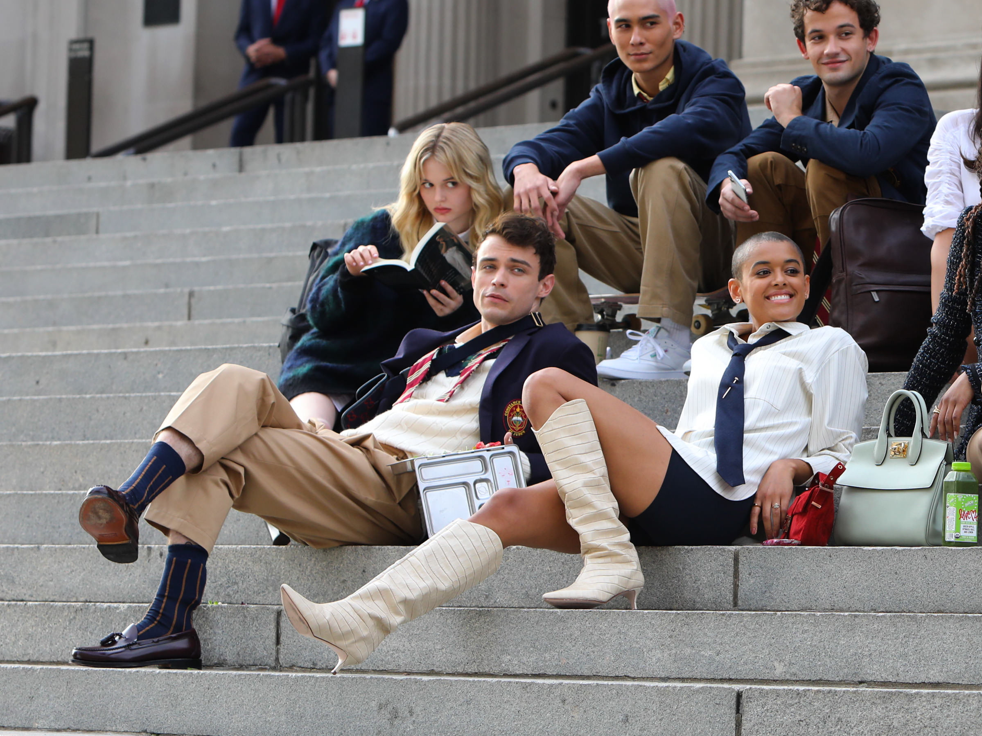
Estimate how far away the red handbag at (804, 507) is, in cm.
972.9
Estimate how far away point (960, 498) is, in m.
9.51
